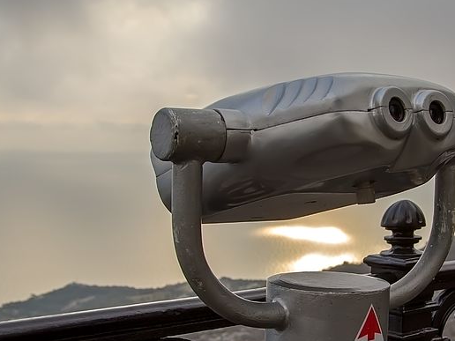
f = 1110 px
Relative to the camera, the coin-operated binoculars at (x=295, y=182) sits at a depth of 167 cm.
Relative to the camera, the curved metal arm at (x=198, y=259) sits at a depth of 169 cm.
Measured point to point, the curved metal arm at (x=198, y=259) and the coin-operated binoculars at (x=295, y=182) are 19 cm apart.
